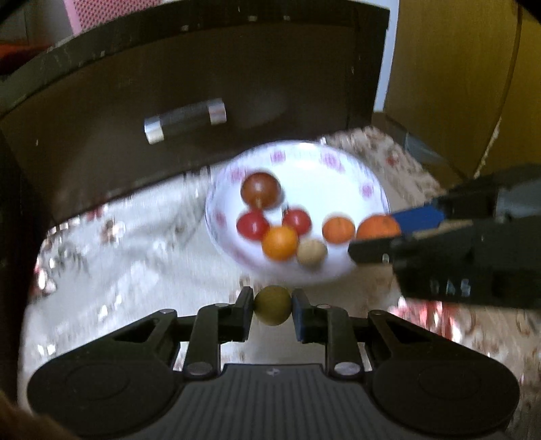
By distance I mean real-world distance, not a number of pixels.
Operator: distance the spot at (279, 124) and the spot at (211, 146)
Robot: Best guess: 9.2 cm.
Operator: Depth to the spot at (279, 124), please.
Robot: Depth: 30.2 cm.
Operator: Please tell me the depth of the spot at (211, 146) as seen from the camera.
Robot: About 29.1 cm from the camera.
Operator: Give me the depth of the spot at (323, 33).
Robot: The depth is 22.0 cm.
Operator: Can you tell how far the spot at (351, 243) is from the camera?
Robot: It's about 17.2 cm away.
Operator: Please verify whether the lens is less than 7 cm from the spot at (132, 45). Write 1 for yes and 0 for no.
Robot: 0
